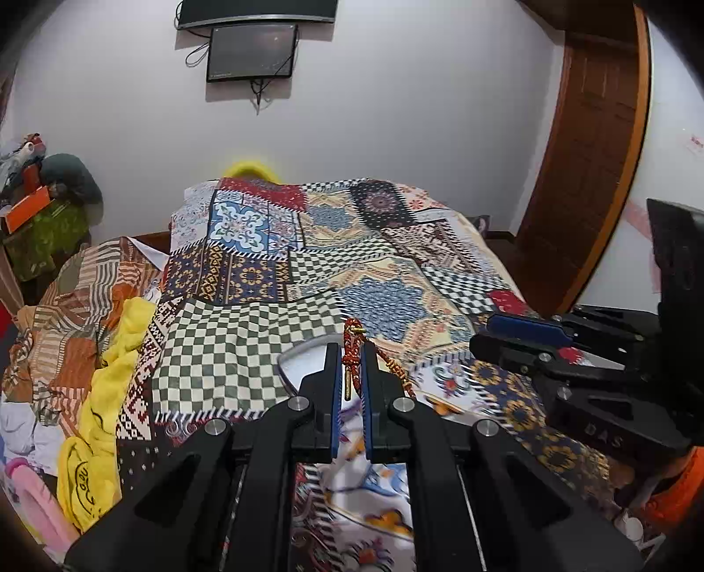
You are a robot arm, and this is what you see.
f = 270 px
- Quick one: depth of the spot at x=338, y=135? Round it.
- 125 cm.
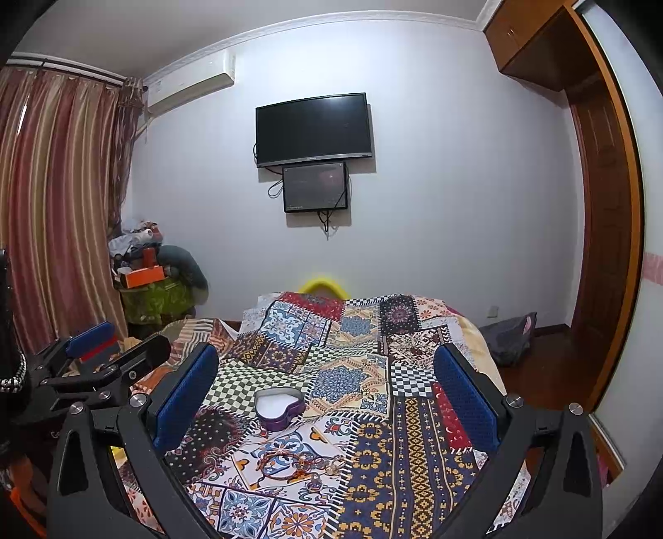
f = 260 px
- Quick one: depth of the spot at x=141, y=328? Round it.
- 151 cm.
